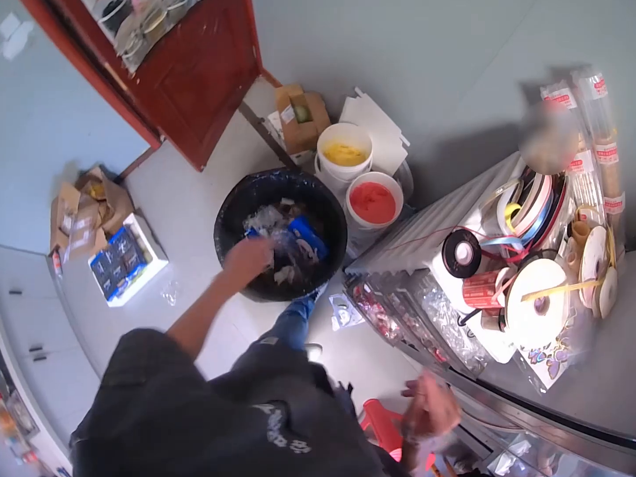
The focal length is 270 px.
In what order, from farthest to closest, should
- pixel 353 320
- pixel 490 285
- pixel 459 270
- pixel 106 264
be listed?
pixel 106 264, pixel 353 320, pixel 459 270, pixel 490 285

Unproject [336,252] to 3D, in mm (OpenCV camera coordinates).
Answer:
(70, 53, 1042)

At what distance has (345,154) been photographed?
118.0 centimetres

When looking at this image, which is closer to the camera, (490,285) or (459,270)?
(490,285)

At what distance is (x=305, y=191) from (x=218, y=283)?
68.1cm

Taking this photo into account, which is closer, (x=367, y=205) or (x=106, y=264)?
(x=367, y=205)

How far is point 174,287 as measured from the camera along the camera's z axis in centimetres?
145.0

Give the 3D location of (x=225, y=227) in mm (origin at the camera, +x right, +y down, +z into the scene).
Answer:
(-365, -39, 1030)

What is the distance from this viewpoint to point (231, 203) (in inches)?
39.95

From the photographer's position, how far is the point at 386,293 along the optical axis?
63.4 cm

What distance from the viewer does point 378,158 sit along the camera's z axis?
106.4cm

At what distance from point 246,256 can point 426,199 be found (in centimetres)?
88.9

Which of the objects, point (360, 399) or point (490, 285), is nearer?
point (490, 285)

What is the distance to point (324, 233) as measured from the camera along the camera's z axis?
1112mm

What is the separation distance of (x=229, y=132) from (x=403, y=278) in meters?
1.45

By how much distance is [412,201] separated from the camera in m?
1.24

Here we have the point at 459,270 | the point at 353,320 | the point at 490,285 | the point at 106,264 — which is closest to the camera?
the point at 490,285

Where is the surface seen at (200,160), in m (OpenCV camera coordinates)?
(-0.702, -0.458, 1.464)

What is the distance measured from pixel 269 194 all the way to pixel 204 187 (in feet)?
2.17

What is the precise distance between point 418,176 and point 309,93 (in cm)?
75.4

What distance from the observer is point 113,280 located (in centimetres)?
122.9

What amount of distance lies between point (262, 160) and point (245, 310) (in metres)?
0.93

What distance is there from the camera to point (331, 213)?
1041 millimetres
